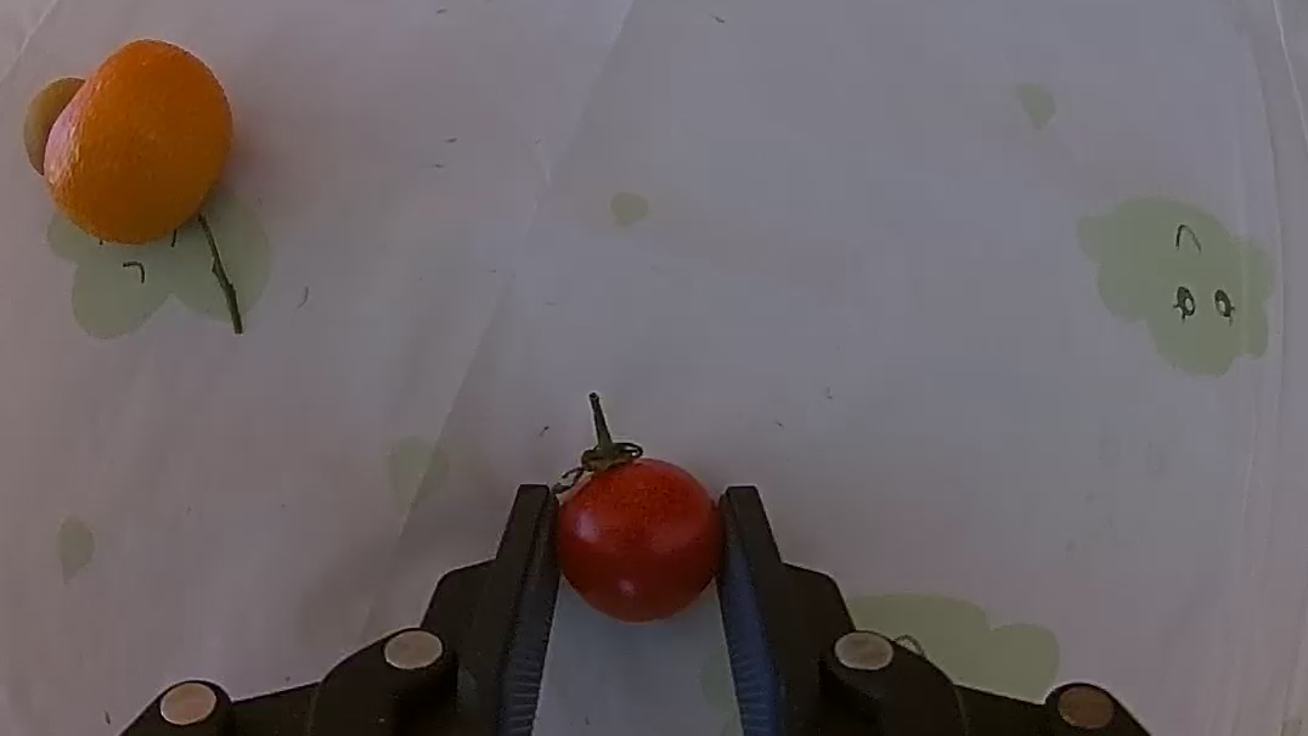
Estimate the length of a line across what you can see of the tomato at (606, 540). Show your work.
Physical span ≈ 2.4 cm
Endpoints: (570, 584), (672, 463)
Span in pixels = √((672 − 570)² + (584 − 463)²) = 158 px
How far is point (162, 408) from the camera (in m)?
0.124
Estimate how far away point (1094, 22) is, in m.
0.163
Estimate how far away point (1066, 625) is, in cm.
11.6
